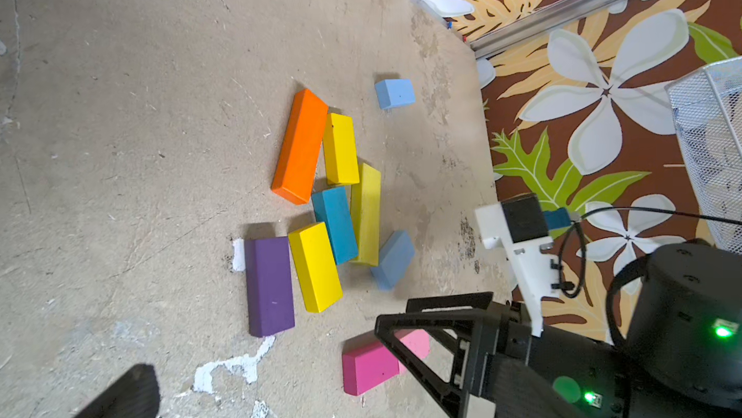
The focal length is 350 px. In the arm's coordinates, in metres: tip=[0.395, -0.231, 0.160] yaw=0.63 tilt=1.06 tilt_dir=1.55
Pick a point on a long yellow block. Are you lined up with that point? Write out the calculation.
Long yellow block: pixel (366, 193)
Where the gripper would land if lowered straight down: (136, 344)
Gap right in the image ≈ 0.183 m
Gap up in the image ≈ 0.113 m
Image right, in the arm's axes = (cos(yaw), sin(yaw)) = (cos(0.63), sin(0.63)) = (0.808, 0.589)
Image up, in the arm's axes = (-sin(yaw), cos(yaw)) = (-0.589, 0.808)
Move = gap right × image right + gap up × image up = 0.183 × (0.808, 0.589) + 0.113 × (-0.589, 0.808) = (0.081, 0.199) m
Target = tip + move = (0.395, -0.231) + (0.081, 0.199) = (0.476, -0.032) m
Distance to move = √(0.081² + 0.199²) = 0.215 m
Lined up (within 0.02 m)? 0.215 ≥ 0.02, so no
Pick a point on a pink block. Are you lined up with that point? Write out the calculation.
Pink block: pixel (373, 366)
Where the gripper would land if lowered straight down: (136, 344)
Gap right in the image ≈ 0.189 m
Gap up in the image ≈ -0.030 m
Image right, in the arm's axes = (cos(yaw), sin(yaw)) = (cos(0.63), sin(0.63)) = (0.808, 0.589)
Image up, in the arm's axes = (-sin(yaw), cos(yaw)) = (-0.589, 0.808)
Move = gap right × image right + gap up × image up = 0.189 × (0.808, 0.589) + (-0.030) × (-0.589, 0.808) = (0.170, 0.087) m
Target = tip + move = (0.395, -0.231) + (0.170, 0.087) = (0.565, -0.144) m
Distance to move = √(0.170² + 0.087²) = 0.191 m
Lined up (within 0.02 m)? 0.191 ≥ 0.02, so no
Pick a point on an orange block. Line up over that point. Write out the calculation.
Orange block: pixel (306, 122)
Where the gripper would land if lowered straight down: (136, 344)
Gap right in the image ≈ 0.103 m
Gap up in the image ≈ 0.154 m
Image right, in the arm's axes = (cos(yaw), sin(yaw)) = (cos(0.63), sin(0.63)) = (0.808, 0.589)
Image up, in the arm's axes = (-sin(yaw), cos(yaw)) = (-0.589, 0.808)
Move = gap right × image right + gap up × image up = 0.103 × (0.808, 0.589) + 0.154 × (-0.589, 0.808) = (-0.007, 0.185) m
Target = tip + move = (0.395, -0.231) + (-0.007, 0.185) = (0.388, -0.046) m
Distance to move = √((-0.007)² + 0.185²) = 0.185 m
Lined up before the move (within 0.02 m)? 0.185 ≥ 0.02, so no
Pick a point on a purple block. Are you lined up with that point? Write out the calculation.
Purple block: pixel (268, 265)
Where the gripper would land if lowered straight down: (136, 344)
Gap right in the image ≈ 0.073 m
Gap up in the image ≈ 0.043 m
Image right, in the arm's axes = (cos(yaw), sin(yaw)) = (cos(0.63), sin(0.63)) = (0.808, 0.589)
Image up, in the arm's axes = (-sin(yaw), cos(yaw)) = (-0.589, 0.808)
Move = gap right × image right + gap up × image up = 0.073 × (0.808, 0.589) + 0.043 × (-0.589, 0.808) = (0.034, 0.078) m
Target = tip + move = (0.395, -0.231) + (0.034, 0.078) = (0.429, -0.153) m
Distance to move = √(0.034² + 0.078²) = 0.085 m
Lined up (within 0.02 m)? 0.085 ≥ 0.02, so no
